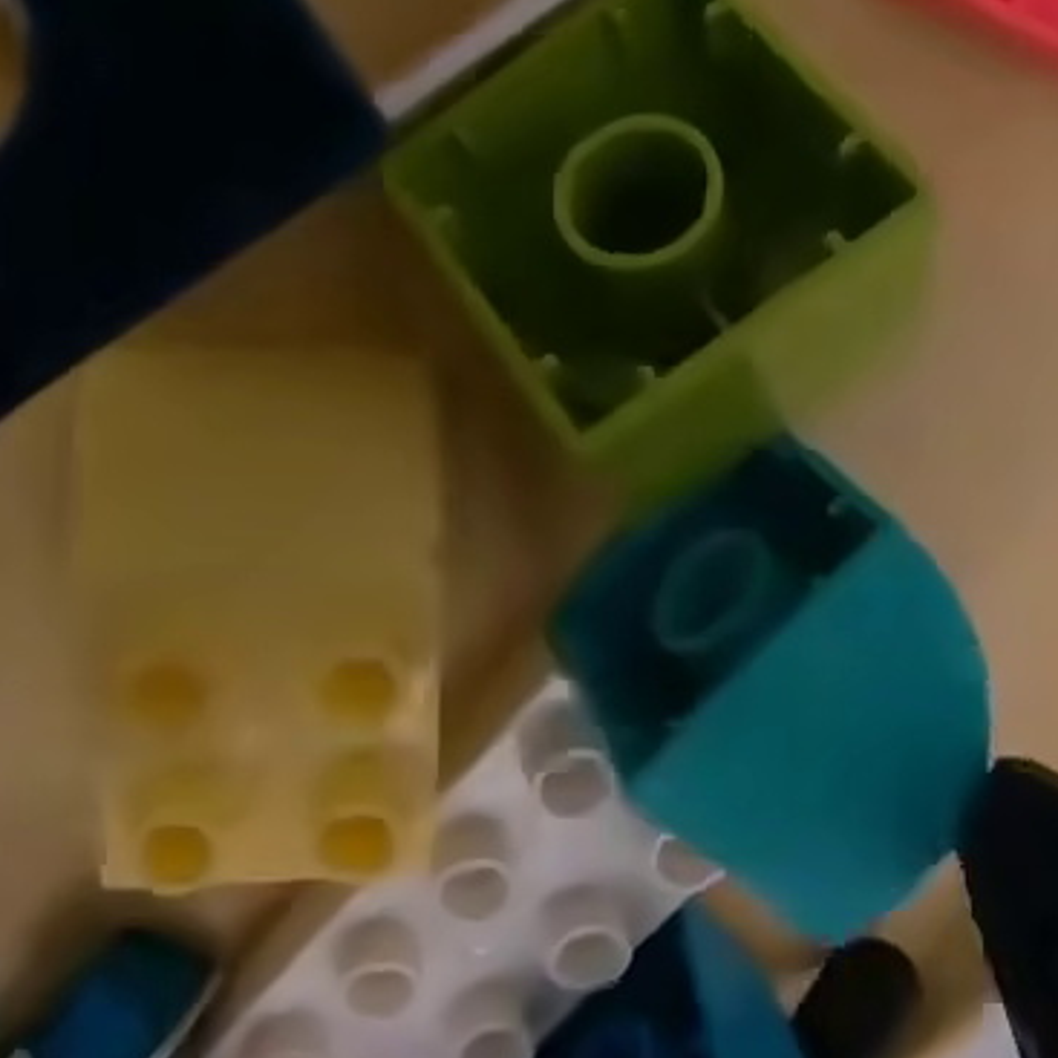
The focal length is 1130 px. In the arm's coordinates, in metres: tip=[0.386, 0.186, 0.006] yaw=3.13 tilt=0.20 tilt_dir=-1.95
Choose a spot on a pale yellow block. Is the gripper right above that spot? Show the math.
Pale yellow block: pixel (260, 609)
Where the gripper would land: (407, 770)
Error right in the image: about -0.012 m
Error up in the image: about 0.016 m
Image right, in the arm's axes = (cos(yaw), sin(yaw)) = (cos(3.13), sin(3.13)) = (-1.000, 0.012)
Image up, in the arm's axes = (-sin(yaw), cos(yaw)) = (-0.012, -1.000)
Move = error right * image right + error up * image up = -0.012 * (-1.000, 0.012) + 0.016 * (-0.012, -1.000) = (0.012, -0.016) m
New position = tip + move = (0.386, 0.186) + (0.012, -0.016) = (0.398, 0.170) m
Distance to move = sqrt(0.012^2 + (-0.016)^2) = 0.02000 m
Lined up (within 0.02 m)? 0.02000 >= 0.02, so no
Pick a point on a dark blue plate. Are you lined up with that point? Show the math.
Dark blue plate: pixel (41, 318)
Where the gripper would land: (407, 770)
Error right in the image: about -0.021 m
Error up in the image: about 0.048 m
Image right, in the arm's axes = (cos(yaw), sin(yaw)) = (cos(3.13), sin(3.13)) = (-1.000, 0.012)
Image up, in the arm's axes = (-sin(yaw), cos(yaw)) = (-0.012, -1.000)
Move = error right * image right + error up * image up = -0.021 * (-1.000, 0.012) + 0.048 * (-0.012, -1.000) = (0.020, -0.048) m
New position = tip + move = (0.386, 0.186) + (0.020, -0.048) = (0.406, 0.138) m
Distance to move = sqrt(0.020^2 + (-0.048)^2) = 0.052 m
Lined up (within 0.02 m)? 0.052 >= 0.02, so no
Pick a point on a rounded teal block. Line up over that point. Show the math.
Rounded teal block: pixel (802, 707)
Where the gripper would land: (407, 770)
Error right in the image: about 0.033 m
Error up in the image: about 0.009 m
Image right, in the arm's axes = (cos(yaw), sin(yaw)) = (cos(3.13), sin(3.13)) = (-1.000, 0.012)
Image up, in the arm's axes = (-sin(yaw), cos(yaw)) = (-0.012, -1.000)
Move = error right * image right + error up * image up = 0.033 * (-1.000, 0.012) + 0.009 * (-0.012, -1.000) = (-0.033, -0.009) m
New position = tip + move = (0.386, 0.186) + (-0.033, -0.009) = (0.353, 0.177) m
Distance to move = sqrt((-0.033)^2 + (-0.009)^2) = 0.034 m
Lined up before moving (within 0.02 m)? 0.034 >= 0.02, so no
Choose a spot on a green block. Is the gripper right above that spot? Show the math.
Green block: pixel (658, 203)
Where the gripper would land: (407, 770)
Error right in the image: about 0.021 m
Error up in the image: about 0.050 m
Image right, in the arm's axes = (cos(yaw), sin(yaw)) = (cos(3.13), sin(3.13)) = (-1.000, 0.012)
Image up, in the arm's axes = (-sin(yaw), cos(yaw)) = (-0.012, -1.000)
Move = error right * image right + error up * image up = 0.021 * (-1.000, 0.012) + 0.050 * (-0.012, -1.000) = (-0.022, -0.050) m
New position = tip + move = (0.386, 0.186) + (-0.022, -0.050) = (0.364, 0.136) m
Distance to move = sqrt((-0.022)^2 + (-0.050)^2) = 0.055 m
Lined up (within 0.02 m)? 0.055 >= 0.02, so no
